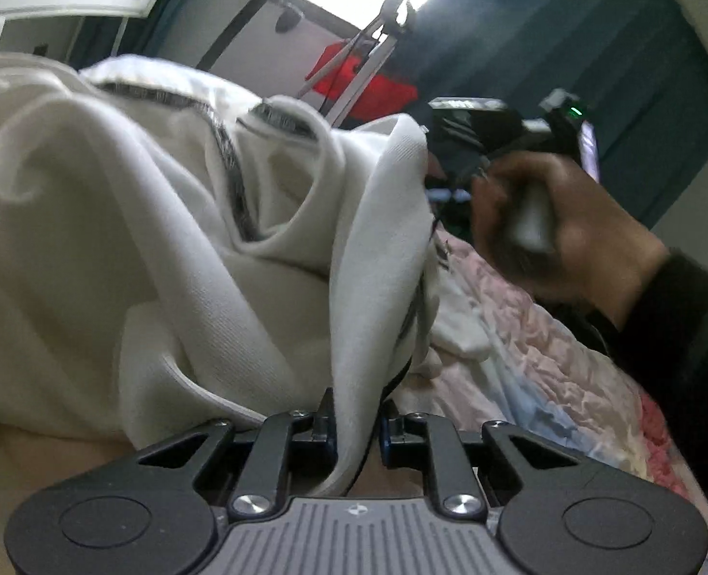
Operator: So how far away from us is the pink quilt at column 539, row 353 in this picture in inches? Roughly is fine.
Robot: The pink quilt at column 539, row 353 sits 22 inches from the camera.
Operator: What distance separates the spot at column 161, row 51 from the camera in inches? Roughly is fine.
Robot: The distance from the camera to the spot at column 161, row 51 is 51 inches.
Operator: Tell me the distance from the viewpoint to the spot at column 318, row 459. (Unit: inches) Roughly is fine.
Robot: The z-distance from the camera to the spot at column 318, row 459 is 4 inches.
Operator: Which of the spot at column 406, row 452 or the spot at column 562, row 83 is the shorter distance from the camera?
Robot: The nearer to the camera, of the spot at column 406, row 452 and the spot at column 562, row 83, is the spot at column 406, row 452.
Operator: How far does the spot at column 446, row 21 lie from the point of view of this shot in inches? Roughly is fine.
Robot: Relative to the camera, the spot at column 446, row 21 sits at a depth of 46 inches.
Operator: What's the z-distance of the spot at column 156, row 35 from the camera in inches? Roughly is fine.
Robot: The estimated depth of the spot at column 156, row 35 from the camera is 47 inches.
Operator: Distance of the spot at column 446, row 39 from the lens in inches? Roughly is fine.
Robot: As far as I can tell, the spot at column 446, row 39 is 48 inches from the camera.
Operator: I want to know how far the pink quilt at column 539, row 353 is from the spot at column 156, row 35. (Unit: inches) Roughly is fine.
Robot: In the real scene, the pink quilt at column 539, row 353 and the spot at column 156, row 35 are separated by 76 inches, point to point.
